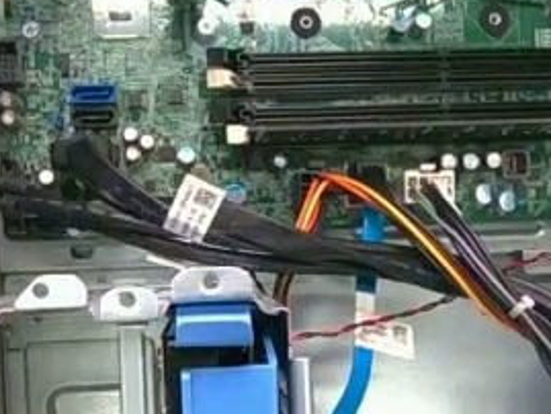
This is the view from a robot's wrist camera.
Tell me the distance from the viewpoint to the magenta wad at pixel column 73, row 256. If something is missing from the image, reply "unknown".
unknown

Where in the image can you see a bright blue latch? If something is missing from the image, reply "unknown".
column 226, row 396

